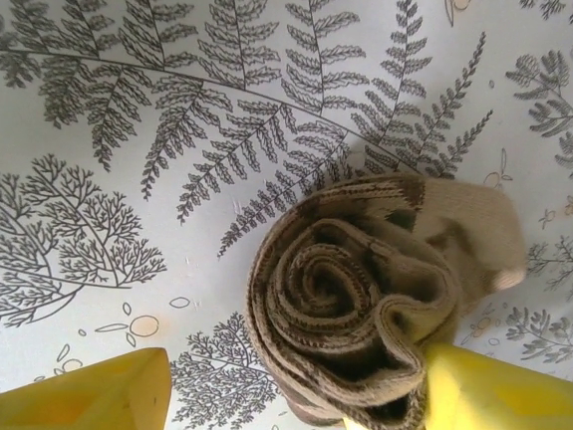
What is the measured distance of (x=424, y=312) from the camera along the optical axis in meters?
0.104

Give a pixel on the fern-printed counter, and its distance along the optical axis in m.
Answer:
(114, 133), 0.099 m

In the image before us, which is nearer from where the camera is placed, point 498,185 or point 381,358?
point 381,358

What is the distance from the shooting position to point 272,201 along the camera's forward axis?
4.92 inches

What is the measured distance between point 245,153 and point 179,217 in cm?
2.7

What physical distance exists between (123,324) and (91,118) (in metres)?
0.066

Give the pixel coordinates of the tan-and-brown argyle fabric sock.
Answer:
(348, 303)

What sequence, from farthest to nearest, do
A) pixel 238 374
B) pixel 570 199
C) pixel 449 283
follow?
pixel 570 199, pixel 238 374, pixel 449 283

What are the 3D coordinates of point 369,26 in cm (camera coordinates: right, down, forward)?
(2.4, -5.4, 11.2)

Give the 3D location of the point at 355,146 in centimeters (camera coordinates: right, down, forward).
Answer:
(2.3, -2.2, 12.8)

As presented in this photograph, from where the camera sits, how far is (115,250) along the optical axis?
0.369 feet

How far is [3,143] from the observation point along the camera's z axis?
3.58 inches

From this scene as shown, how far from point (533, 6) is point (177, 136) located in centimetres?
12.5

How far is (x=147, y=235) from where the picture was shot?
0.114 metres

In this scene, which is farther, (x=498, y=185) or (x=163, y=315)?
(x=498, y=185)

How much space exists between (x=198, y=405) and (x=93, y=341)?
0.054 metres

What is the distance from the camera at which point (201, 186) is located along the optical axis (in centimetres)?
11.4

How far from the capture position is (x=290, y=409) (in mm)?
174

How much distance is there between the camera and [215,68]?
102 millimetres
